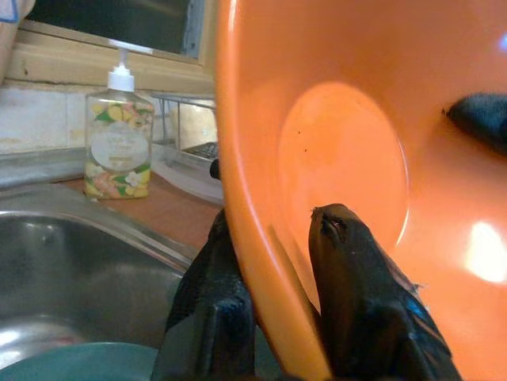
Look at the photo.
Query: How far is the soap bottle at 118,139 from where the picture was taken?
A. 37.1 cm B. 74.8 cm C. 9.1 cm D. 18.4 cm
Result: A.
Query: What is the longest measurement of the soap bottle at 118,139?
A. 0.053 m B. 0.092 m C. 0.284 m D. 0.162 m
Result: D.
